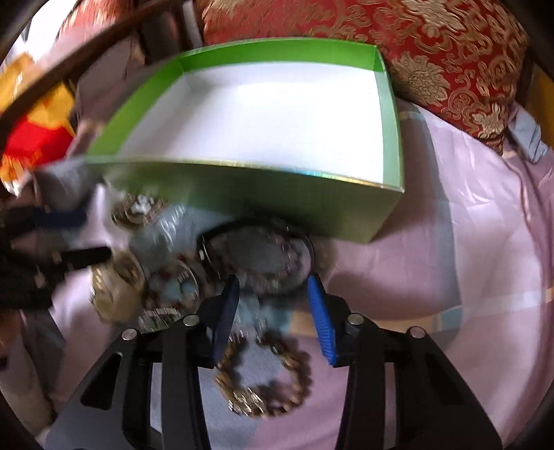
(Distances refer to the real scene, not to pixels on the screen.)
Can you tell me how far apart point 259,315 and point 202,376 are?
64mm

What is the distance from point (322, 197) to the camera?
0.104 metres

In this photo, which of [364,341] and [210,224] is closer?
[364,341]

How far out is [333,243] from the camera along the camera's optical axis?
14.7cm

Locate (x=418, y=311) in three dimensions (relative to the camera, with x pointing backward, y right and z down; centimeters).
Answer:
(-11.3, 9.9, 5.9)

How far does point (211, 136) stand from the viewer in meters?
0.217

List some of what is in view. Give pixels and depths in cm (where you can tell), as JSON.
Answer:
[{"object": "cream bracelet", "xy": [118, 291]}, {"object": "black ring bracelet", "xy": [256, 256]}, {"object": "empty green box", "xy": [277, 197], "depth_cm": 11.8}, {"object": "dark wooden armrest", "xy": [69, 69]}, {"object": "red-bead bracelet", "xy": [170, 287]}]

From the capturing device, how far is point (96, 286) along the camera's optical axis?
144mm

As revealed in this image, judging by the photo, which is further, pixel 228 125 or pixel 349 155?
pixel 228 125

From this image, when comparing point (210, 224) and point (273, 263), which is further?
point (210, 224)

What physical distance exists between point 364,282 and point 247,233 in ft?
0.306

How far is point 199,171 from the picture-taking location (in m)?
0.113

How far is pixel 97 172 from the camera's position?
6.47 inches

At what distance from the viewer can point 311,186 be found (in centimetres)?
9.8

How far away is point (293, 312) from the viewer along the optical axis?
0.133 m

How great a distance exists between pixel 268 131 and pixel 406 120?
151 millimetres

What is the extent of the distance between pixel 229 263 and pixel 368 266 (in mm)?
101

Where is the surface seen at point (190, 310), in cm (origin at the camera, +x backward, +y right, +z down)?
(-13.9, -6.2, 6.3)
